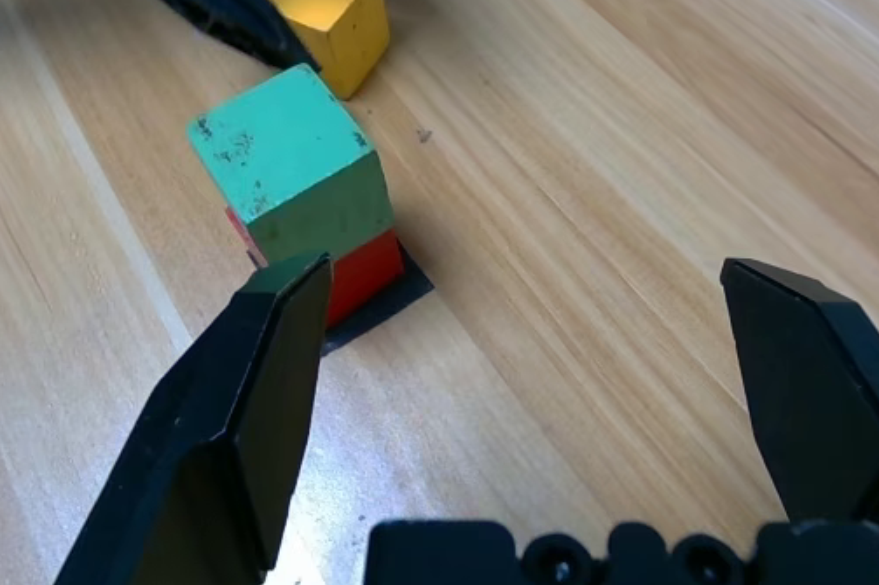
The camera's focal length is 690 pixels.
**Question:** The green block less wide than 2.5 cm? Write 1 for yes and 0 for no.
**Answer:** 0

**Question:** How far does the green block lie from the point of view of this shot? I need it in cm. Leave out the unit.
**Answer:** 19.3

